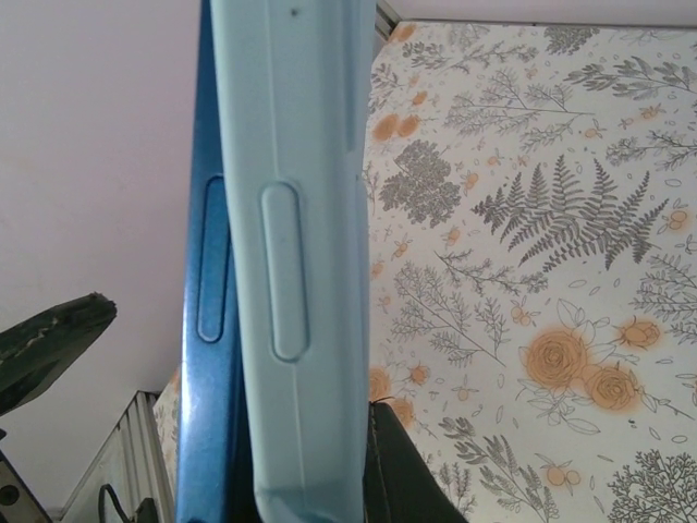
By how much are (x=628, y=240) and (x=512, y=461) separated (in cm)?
17.5

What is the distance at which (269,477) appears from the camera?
5.2 cm

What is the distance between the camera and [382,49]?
673 millimetres

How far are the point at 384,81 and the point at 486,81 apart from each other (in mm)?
179

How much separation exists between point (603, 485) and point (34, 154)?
67.8 cm

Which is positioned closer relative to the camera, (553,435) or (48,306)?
(553,435)

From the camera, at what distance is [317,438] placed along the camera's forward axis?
50 mm

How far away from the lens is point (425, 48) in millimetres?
597

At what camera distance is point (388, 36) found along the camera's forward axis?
27.89 inches

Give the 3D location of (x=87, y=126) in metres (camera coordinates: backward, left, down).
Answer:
(-0.590, 0.334, -0.172)

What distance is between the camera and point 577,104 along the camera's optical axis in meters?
0.403

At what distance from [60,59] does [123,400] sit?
541mm

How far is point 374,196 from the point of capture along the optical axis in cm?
55.3

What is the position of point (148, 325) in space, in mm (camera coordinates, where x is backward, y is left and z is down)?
(-750, 324, 103)

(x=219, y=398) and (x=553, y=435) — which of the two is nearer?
(x=219, y=398)

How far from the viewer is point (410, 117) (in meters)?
0.566

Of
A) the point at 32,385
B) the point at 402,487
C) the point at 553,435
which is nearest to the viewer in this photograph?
the point at 402,487

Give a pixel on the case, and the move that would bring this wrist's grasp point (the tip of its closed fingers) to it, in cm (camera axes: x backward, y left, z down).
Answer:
(303,163), offset (5.1, 0.5, -4.4)
